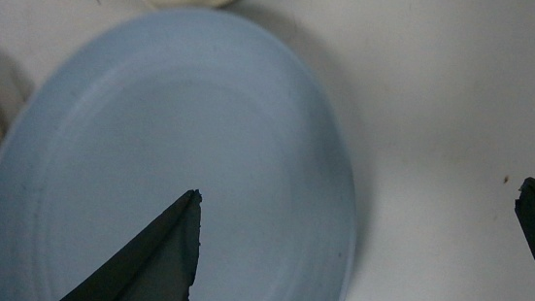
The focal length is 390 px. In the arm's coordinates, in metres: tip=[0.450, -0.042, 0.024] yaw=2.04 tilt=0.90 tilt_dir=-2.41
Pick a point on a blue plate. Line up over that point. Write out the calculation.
Blue plate: pixel (186, 98)
Where the gripper would land: (388, 216)
Error right in the picture ≈ -0.118 m
Error up in the picture ≈ 0.070 m
Picture right, in the arm's axes = (cos(yaw), sin(yaw)) = (cos(2.04), sin(2.04)) = (-0.452, 0.892)
Picture up, in the arm's axes = (-sin(yaw), cos(yaw)) = (-0.892, -0.452)
Move = error right × picture right + error up × picture up = -0.118 × (-0.452, 0.892) + 0.070 × (-0.892, -0.452) = (-0.009, -0.137) m
Goal = tip + move = (0.450, -0.042) + (-0.009, -0.137) = (0.441, -0.179) m
Length of the move = √((-0.009)² + (-0.137)²) = 0.137 m
Lined up before moving (within 0.02 m)? 0.137 ≥ 0.02, so no
